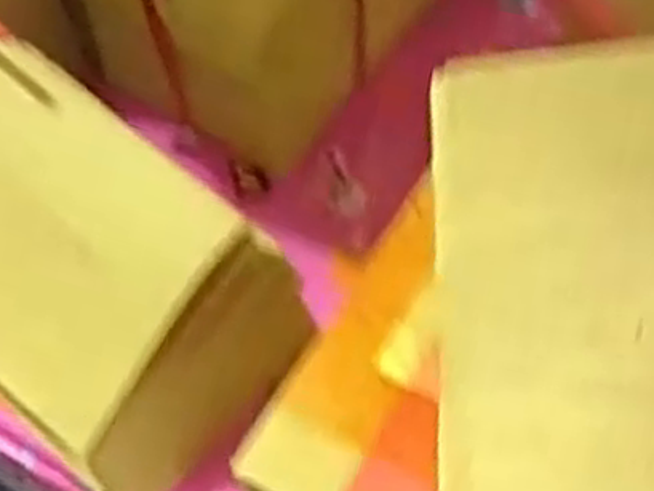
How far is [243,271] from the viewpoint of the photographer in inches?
18.67

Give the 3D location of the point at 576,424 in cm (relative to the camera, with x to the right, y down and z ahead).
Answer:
(6.4, 4.6, 29.3)

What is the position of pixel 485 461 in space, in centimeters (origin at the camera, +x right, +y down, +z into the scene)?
(4.1, 5.5, 29.6)

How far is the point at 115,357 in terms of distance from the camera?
0.472 meters

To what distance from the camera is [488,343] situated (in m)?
0.303

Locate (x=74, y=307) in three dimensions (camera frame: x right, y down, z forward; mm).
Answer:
(-103, 26, 484)

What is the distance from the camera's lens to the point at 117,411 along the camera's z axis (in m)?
0.467

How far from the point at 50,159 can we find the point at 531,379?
0.869 ft

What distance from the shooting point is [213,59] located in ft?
1.745

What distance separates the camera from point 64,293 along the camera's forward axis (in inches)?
19.17

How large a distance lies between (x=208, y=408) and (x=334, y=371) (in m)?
0.075

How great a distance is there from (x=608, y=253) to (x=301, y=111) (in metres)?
0.309

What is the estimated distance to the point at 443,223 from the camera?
1.035 feet

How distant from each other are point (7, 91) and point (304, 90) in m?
0.145

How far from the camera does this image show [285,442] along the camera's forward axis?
441 mm

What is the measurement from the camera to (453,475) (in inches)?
11.77
